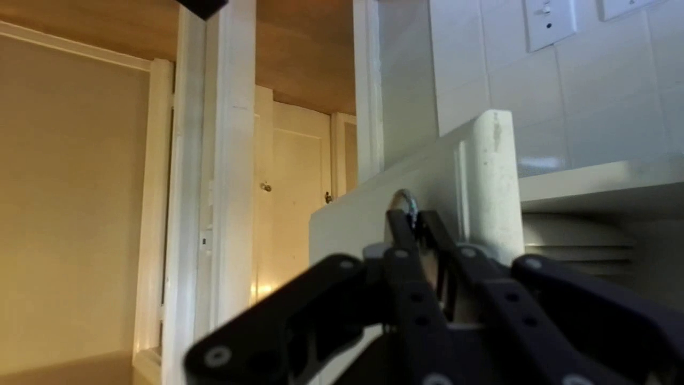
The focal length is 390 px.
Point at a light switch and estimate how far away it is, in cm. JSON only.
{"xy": [542, 27], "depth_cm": 58.7}
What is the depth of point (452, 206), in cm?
17.2
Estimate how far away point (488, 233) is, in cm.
16.0
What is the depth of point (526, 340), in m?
0.081
